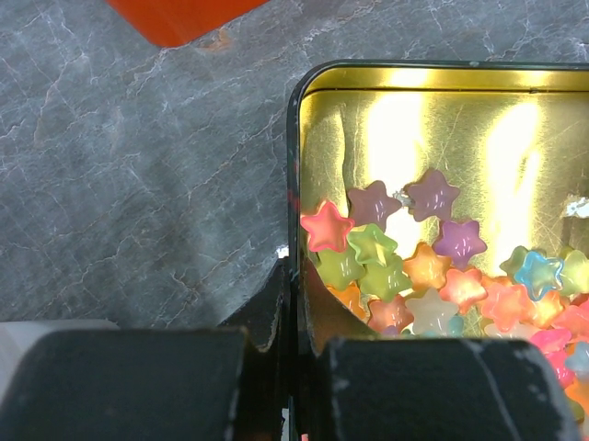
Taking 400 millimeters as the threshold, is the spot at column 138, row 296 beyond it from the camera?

no

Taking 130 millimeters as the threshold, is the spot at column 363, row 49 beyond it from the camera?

yes

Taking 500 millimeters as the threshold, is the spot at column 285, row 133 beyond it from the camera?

no

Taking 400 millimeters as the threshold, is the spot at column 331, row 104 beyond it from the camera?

no

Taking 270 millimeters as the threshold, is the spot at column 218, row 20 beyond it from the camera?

no

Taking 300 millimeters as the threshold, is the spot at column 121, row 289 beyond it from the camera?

no

